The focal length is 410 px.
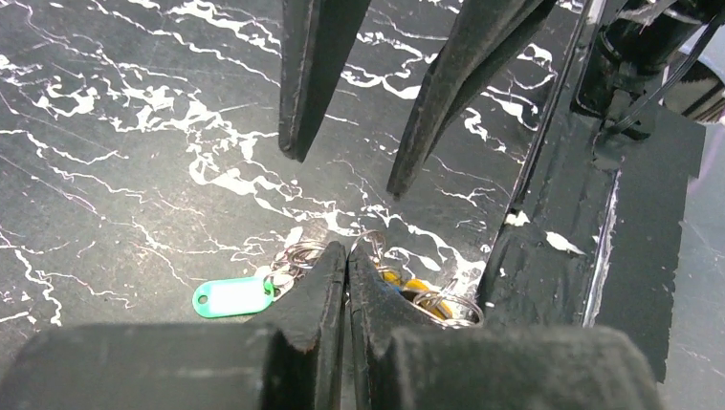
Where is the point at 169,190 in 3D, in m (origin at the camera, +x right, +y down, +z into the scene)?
(-0.133, -0.010, 0.280)

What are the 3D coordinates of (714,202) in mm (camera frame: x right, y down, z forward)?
(281, -2, 334)

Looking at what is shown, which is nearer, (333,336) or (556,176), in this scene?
(333,336)

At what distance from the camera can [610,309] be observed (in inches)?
11.00

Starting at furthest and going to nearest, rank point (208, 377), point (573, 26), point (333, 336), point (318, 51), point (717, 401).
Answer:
point (573, 26), point (717, 401), point (318, 51), point (333, 336), point (208, 377)

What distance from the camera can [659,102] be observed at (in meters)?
0.378

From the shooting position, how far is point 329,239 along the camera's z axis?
27.9 centimetres

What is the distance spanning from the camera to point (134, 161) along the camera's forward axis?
0.287 m

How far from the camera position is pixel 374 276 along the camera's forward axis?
0.351ft

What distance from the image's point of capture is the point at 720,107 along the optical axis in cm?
38.5

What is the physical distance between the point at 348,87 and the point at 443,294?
0.600ft

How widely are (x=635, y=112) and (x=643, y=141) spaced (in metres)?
0.038

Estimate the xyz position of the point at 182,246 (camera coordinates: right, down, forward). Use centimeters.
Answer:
(-11.6, 2.7, 26.3)

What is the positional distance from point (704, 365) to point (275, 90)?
0.357 meters

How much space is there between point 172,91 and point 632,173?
0.373 metres

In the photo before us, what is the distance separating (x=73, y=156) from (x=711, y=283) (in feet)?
1.518

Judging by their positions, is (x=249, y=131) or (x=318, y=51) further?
(x=249, y=131)

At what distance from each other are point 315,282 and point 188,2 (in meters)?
0.362

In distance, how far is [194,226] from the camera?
270 mm

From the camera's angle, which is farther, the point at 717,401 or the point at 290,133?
the point at 717,401

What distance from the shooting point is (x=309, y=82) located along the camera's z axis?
11.2 cm

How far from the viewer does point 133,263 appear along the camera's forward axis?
0.835 feet

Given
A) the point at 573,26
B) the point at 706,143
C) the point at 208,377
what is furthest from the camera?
the point at 573,26
